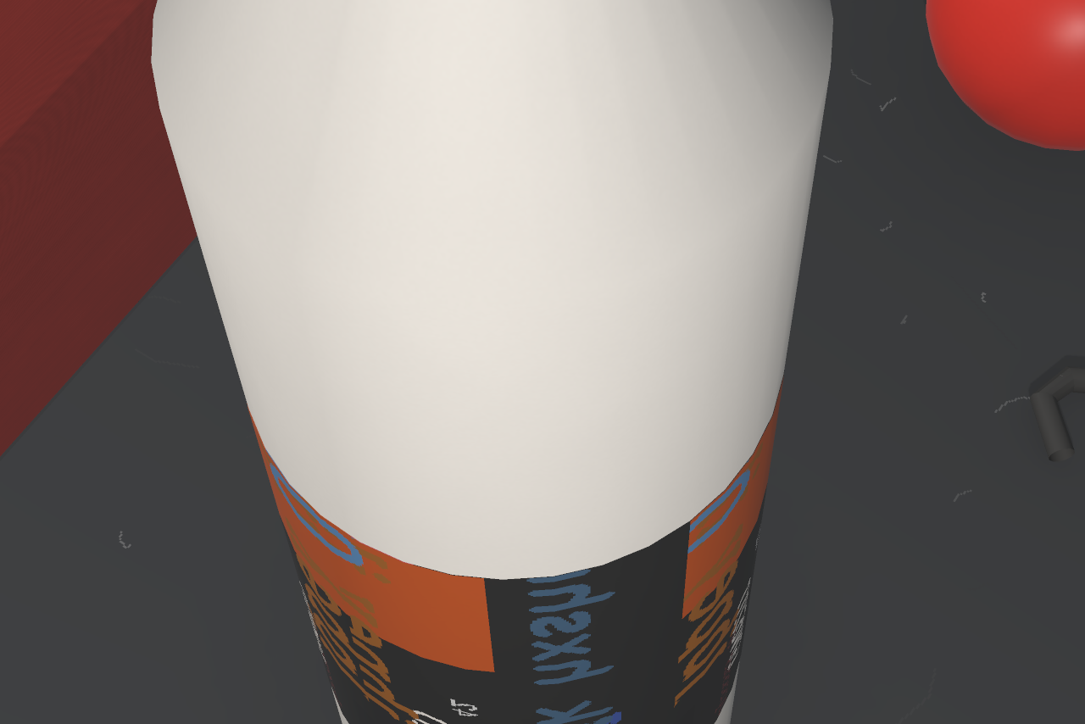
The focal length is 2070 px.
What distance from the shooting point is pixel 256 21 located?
0.240 meters

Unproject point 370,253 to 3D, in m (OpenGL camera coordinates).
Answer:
(-0.020, 0.013, -0.244)

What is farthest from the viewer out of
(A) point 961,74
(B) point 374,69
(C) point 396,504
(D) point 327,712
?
(A) point 961,74

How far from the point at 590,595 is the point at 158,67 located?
10.9cm

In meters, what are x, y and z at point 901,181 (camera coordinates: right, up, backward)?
(0.093, 0.047, -0.537)

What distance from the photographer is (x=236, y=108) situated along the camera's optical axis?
0.808 feet

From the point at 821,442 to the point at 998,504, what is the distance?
4.4cm

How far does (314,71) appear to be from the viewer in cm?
23.6

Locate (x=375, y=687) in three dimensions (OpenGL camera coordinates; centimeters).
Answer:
(-3.0, -5.9, -37.4)

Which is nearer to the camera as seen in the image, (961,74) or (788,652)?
(788,652)

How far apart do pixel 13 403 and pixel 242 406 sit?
715 mm

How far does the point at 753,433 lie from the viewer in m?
0.315

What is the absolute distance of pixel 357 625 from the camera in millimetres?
351

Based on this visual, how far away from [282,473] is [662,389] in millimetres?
75

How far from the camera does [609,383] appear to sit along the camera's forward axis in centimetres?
26.7

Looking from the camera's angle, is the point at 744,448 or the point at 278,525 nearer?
the point at 744,448

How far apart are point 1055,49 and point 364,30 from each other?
0.980 ft

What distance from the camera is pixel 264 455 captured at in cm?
33.6

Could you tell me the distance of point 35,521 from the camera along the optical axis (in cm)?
49.2

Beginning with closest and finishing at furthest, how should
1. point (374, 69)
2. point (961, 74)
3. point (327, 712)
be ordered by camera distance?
point (374, 69) → point (327, 712) → point (961, 74)

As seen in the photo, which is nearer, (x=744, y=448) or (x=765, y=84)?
(x=765, y=84)

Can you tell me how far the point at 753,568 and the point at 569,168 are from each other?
0.543 ft

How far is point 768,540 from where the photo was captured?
48.6 centimetres
